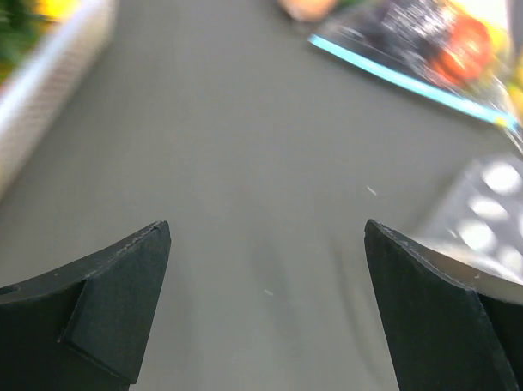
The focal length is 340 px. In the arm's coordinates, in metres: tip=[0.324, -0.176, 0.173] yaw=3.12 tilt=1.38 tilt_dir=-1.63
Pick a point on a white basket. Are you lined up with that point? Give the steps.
White basket: pixel (25, 107)
Spot straight below the gripper: (227, 294)
Offset right in the image ≈ -0.156 m
Offset up in the image ≈ 0.100 m
Image right, in the arm's axes = (cos(yaw), sin(yaw)) = (cos(3.12), sin(3.12)) = (-1.000, 0.022)
Image up, in the arm's axes = (-sin(yaw), cos(yaw)) = (-0.022, -1.000)
Move = offset right · image right + offset up · image up = -0.156 · (-1.000, 0.022) + 0.100 · (-0.022, -1.000) = (0.154, -0.103) m
Goal = tip + move = (0.324, -0.176) + (0.154, -0.103) = (0.478, -0.279) m
Distance to move = √(0.154² + (-0.103)²) = 0.185 m
Lined up (within 0.02 m)? 0.185 ≥ 0.02, so no
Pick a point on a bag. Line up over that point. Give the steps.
Bag: pixel (428, 35)
Spot straight below the gripper: (227, 294)
Offset right in the image ≈ 0.208 m
Offset up in the image ≈ 0.289 m
Image right, in the arm's axes = (cos(yaw), sin(yaw)) = (cos(3.12), sin(3.12)) = (-1.000, 0.022)
Image up, in the arm's axes = (-sin(yaw), cos(yaw)) = (-0.022, -1.000)
Move = offset right · image right + offset up · image up = 0.208 · (-1.000, 0.022) + 0.289 · (-0.022, -1.000) = (-0.214, -0.284) m
Goal = tip + move = (0.324, -0.176) + (-0.214, -0.284) = (0.110, -0.460) m
Distance to move = √((-0.214)² + (-0.284)²) = 0.356 m
Lined up already (within 0.02 m)? 0.356 ≥ 0.02, so no
